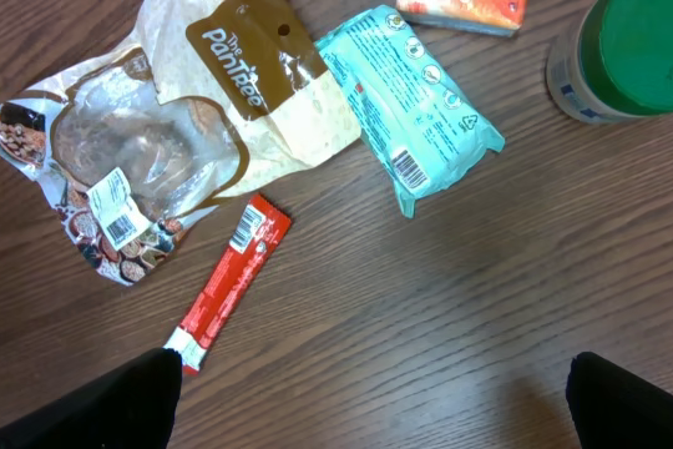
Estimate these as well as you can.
required lateral move for the packet at pixel [428, 136]	right
the red stick pack lateral offset from jaws	left by 8.3 cm
wrist cam up-down from the gripper axis to the packet at pixel [428, 136]	up by 1.5 cm
axial distance tip to the red stick pack	18.8 cm
the packet at pixel [428, 136] distance along gripper axis	17.9 cm
